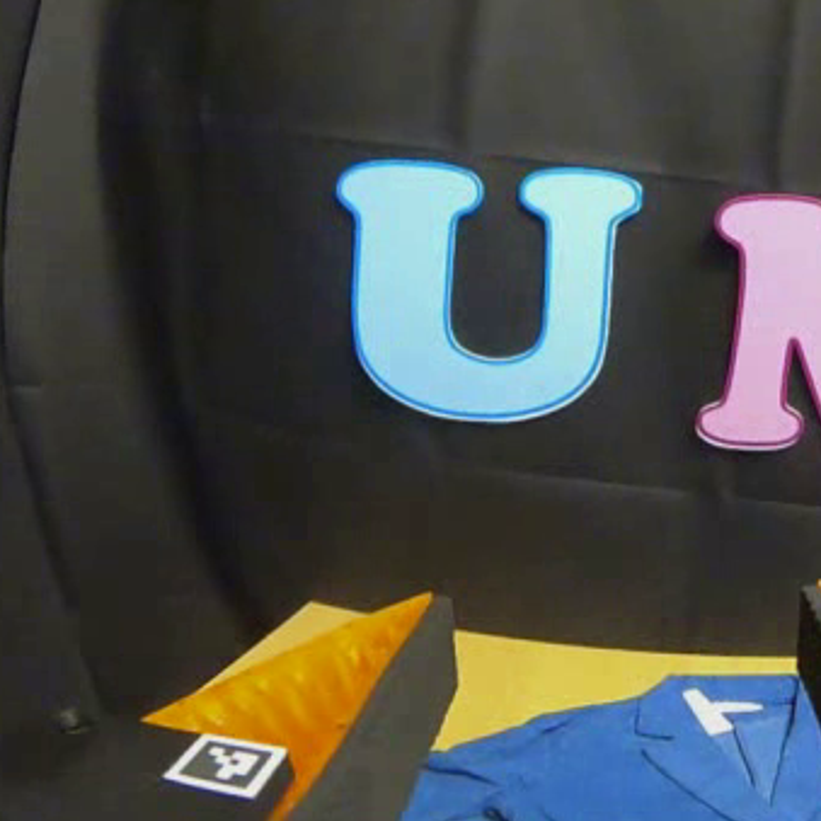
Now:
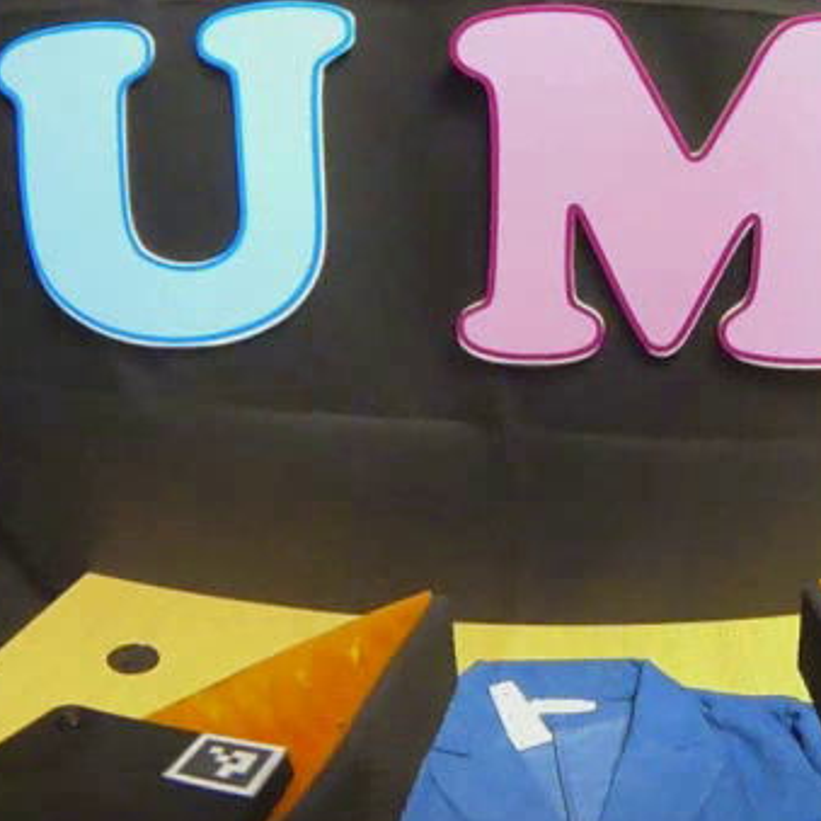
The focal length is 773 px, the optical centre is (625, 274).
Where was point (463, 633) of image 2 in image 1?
[652, 654]
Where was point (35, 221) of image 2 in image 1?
[362, 314]
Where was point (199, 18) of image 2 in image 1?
[522, 173]
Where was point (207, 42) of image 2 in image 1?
[528, 194]
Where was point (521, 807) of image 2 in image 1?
[718, 773]
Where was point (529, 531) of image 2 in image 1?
[722, 577]
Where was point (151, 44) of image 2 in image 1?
[480, 188]
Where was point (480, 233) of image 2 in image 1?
[724, 354]
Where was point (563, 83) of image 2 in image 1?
[793, 252]
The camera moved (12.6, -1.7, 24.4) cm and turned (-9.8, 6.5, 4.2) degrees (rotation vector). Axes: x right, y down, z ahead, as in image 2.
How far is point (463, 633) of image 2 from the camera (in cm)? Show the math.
In image 1: (652, 654)
Lens distortion: too large to triangulate
Estimated depth ~ 69.4 cm
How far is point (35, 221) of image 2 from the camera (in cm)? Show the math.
In image 1: (362, 314)
Lens distortion: too large to triangulate
Estimated depth ~ 54.8 cm
